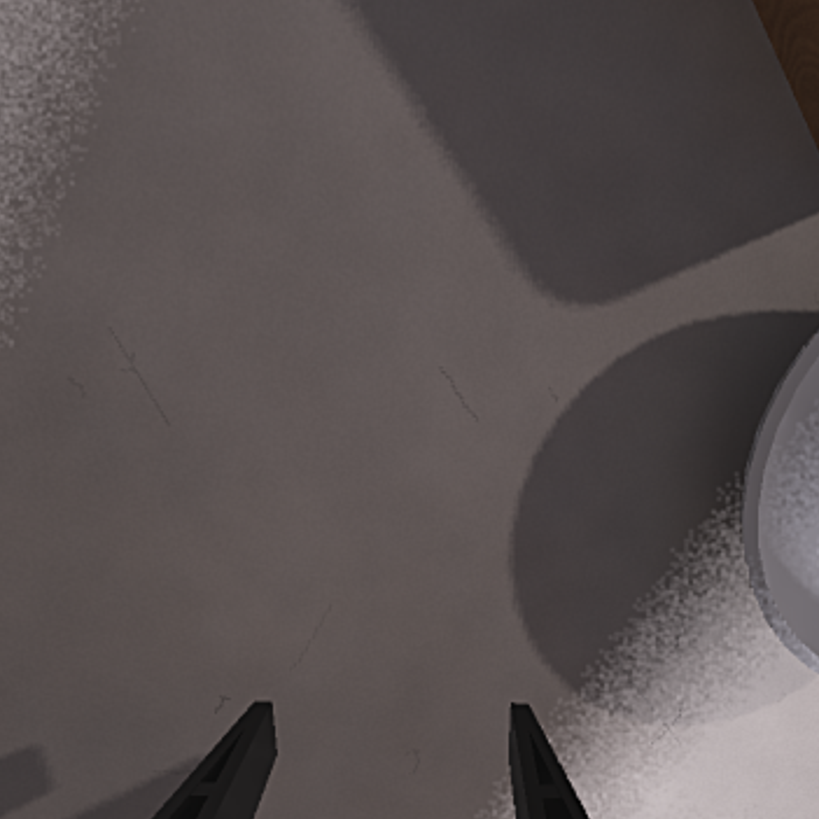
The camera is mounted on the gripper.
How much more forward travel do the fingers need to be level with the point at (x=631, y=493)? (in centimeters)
Roughly 3.9 centimeters
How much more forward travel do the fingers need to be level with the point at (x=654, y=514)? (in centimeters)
Roughly 3.9 centimeters
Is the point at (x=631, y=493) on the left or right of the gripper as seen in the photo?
Right
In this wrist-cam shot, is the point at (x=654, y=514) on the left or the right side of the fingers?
Right
